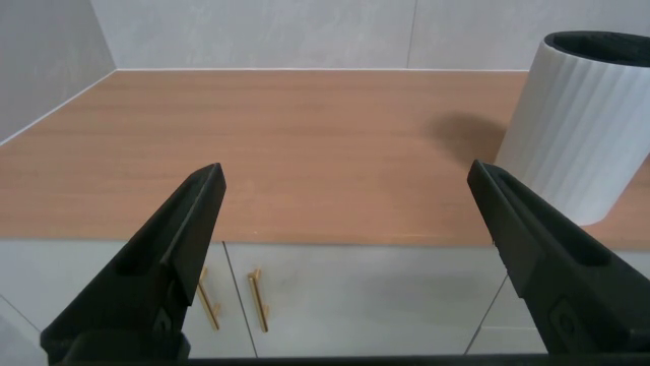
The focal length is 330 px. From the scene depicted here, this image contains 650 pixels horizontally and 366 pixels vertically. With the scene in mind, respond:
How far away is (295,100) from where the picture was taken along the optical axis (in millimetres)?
739

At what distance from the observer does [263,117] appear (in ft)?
2.204

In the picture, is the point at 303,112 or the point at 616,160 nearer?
the point at 616,160

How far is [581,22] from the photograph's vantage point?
0.816 metres

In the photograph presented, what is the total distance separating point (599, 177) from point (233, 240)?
449 millimetres

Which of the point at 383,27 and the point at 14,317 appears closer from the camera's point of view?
the point at 14,317

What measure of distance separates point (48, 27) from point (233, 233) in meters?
0.674

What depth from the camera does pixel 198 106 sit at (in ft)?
2.346

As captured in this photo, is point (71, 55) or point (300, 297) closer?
point (300, 297)

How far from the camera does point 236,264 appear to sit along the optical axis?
45.3cm

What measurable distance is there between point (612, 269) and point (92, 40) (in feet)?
3.452

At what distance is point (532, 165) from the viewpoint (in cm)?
41.6

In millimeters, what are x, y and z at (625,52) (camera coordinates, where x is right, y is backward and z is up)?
(358, -387, 160)

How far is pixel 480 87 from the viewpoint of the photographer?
799 millimetres

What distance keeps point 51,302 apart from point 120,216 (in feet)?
0.771

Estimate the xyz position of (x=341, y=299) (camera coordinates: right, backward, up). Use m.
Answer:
(0.025, -0.521, -0.179)

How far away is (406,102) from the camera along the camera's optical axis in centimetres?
73.1
